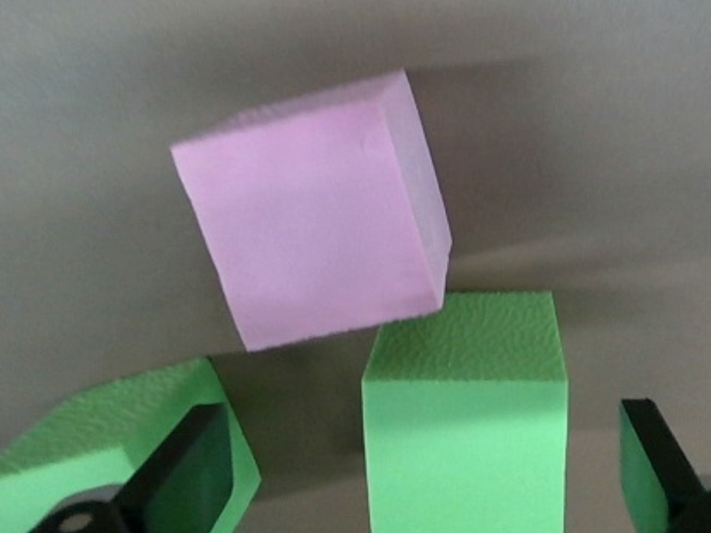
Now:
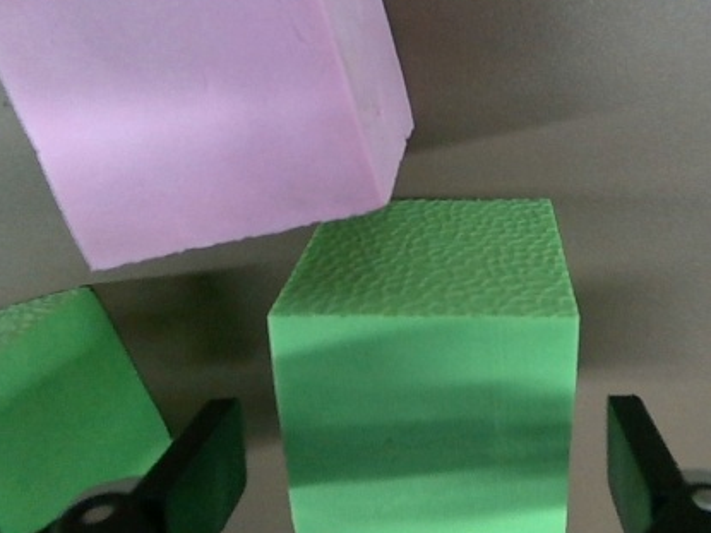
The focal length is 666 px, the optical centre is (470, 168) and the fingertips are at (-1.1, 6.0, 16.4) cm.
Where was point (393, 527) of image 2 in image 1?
[441, 532]
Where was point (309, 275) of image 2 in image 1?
[383, 352]
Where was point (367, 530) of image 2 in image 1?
out of view
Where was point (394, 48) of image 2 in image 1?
[438, 187]
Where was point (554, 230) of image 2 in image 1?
[553, 317]
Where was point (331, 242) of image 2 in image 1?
[395, 327]
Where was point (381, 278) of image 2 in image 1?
[433, 354]
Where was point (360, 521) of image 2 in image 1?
[418, 528]
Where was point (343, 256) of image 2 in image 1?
[405, 337]
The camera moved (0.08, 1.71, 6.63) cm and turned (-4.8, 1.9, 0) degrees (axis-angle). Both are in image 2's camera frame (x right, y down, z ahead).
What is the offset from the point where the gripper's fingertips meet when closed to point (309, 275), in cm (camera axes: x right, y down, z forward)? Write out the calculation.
Match in image 1: (383, 352)
Lens distortion: small
Without the rotation = (383, 352) rotated by (4.8, -1.9, 0) degrees = (362, 294)
Parallax in x = 362 − 309 = 53 px
Pixels from centre = 362 − 470 = -108 px
Depth = (focal length × move right − pixels from centre × move ahead) / parallax = (666 × 0.08 − (-108) × 6.63) / 53 = (53.28 − (-716.04)) / 53 = 769.32 / 53 = 14.5 cm
Right of the camera = (x − centre x) × depth / focal length = (309 − 470) × 14.5 / 666 = -3.5 cm
Down from the camera = (y − centre y) × depth / focal length = (275 − 168) × 14.5 / 666 = 2.3 cm
From the fingertips = (right, down, depth) − fingertips = (-3.5, 2.3, 14.5) − (-1.1, 6.0, 16.4) = (-2.4, -3.7, -1.9) cm
Between the fingers? no
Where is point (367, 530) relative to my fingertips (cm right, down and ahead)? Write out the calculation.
Match in image 1: out of view, so can't triangulate
Depth by eye ≈ 14.5 cm
Right of the camera = (x − centre x) × depth / focal length = (367 − 470) × 14.5 / 666 = -2.2 cm
Down from the camera = (y − centre y) × depth / focal length = (530 − 168) × 14.5 / 666 = 7.9 cm
From the fingertips = (right, down, depth) − fingertips = (-2.2, 7.9, 14.5) − (-1.1, 6.0, 16.4) = (-1.1, 1.9, -1.9) cm
Between the fingers? maybe
